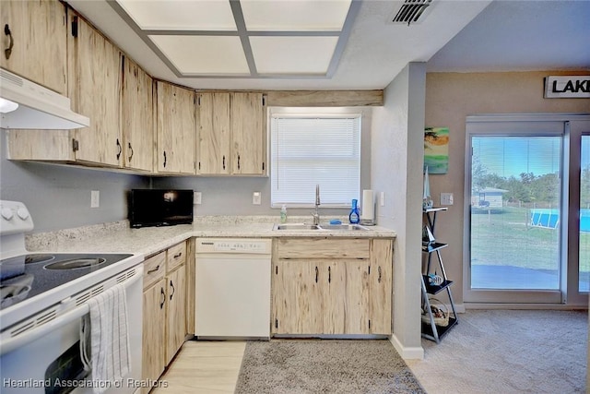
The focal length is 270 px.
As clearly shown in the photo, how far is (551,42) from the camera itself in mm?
2326

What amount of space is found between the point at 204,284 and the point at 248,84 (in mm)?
1806

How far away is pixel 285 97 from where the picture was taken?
258cm

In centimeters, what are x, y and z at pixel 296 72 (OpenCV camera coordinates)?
(1, -105, 224)

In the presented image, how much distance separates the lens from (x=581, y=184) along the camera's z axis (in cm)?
285

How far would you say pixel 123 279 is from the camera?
1.26 meters

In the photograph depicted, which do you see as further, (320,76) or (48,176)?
(320,76)

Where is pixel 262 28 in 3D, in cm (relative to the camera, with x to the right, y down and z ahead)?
(-20, -104, 163)

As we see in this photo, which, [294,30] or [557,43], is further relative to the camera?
[557,43]

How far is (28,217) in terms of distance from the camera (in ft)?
4.55

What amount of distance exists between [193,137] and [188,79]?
1.67 feet

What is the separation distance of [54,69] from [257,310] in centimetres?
204

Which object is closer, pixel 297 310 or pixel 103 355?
pixel 103 355

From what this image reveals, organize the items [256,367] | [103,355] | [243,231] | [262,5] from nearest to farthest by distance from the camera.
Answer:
[103,355]
[262,5]
[256,367]
[243,231]

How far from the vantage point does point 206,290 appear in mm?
2219

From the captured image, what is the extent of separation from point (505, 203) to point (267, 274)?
2674 mm

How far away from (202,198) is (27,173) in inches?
58.1

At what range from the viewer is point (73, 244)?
170 centimetres

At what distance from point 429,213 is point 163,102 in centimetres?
277

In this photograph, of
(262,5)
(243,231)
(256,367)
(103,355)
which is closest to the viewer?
(103,355)

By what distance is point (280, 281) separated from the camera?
2.26 meters

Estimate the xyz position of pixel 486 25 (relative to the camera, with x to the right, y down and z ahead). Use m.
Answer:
(1.47, -1.32, 2.04)

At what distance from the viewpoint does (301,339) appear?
7.55ft
